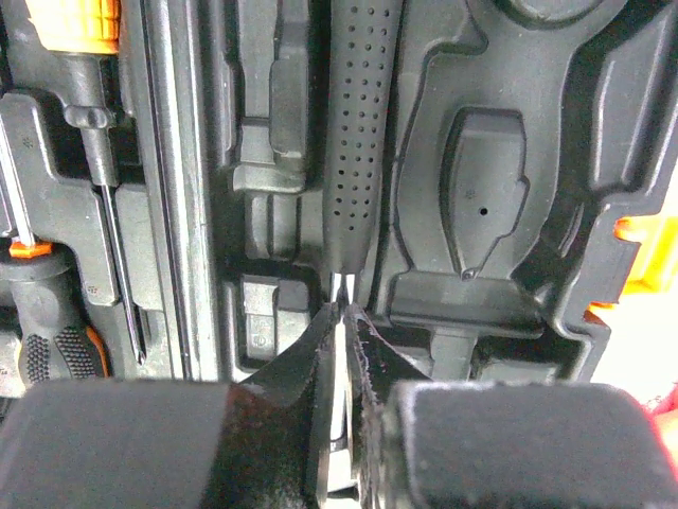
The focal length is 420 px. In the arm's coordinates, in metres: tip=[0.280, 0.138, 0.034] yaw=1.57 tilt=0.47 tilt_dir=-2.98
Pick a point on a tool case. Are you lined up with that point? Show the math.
Tool case: pixel (533, 108)
Spot straight below the gripper: (341, 306)
Error right in the image: about 0.062 m
Error up in the image: about 0.068 m
Image right, in the arm's axes = (cos(yaw), sin(yaw)) = (cos(1.57), sin(1.57)) = (0.001, 1.000)
Image up, in the arm's axes = (-sin(yaw), cos(yaw)) = (-1.000, 0.001)
Move = error right * image right + error up * image up = 0.062 * (0.001, 1.000) + 0.068 * (-1.000, 0.001) = (-0.068, 0.062) m
Goal = tip + move = (0.280, 0.138) + (-0.068, 0.062) = (0.212, 0.200) m
Length of the move = sqrt((-0.068)^2 + 0.062^2) = 0.092 m
Lined up (within 0.02 m)? 0.092 >= 0.02, so no
